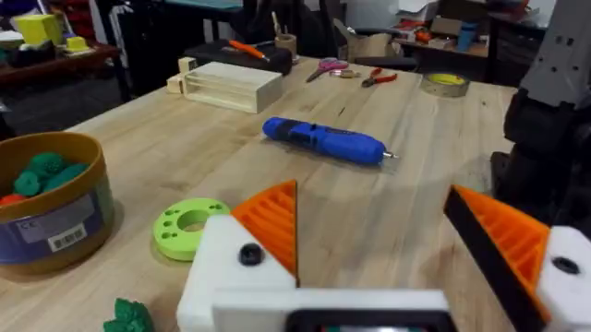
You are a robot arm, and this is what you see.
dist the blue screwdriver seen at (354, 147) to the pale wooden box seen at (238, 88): 30 cm
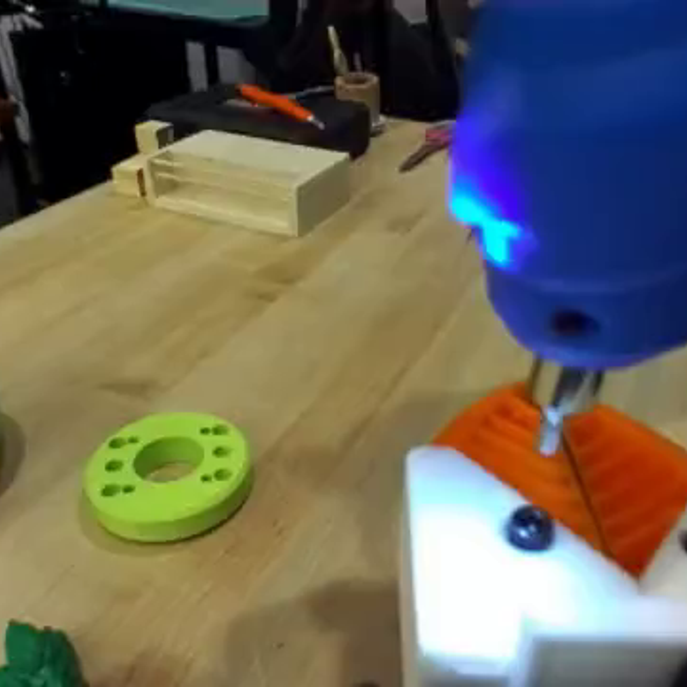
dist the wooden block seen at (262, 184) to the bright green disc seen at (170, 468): 37 cm
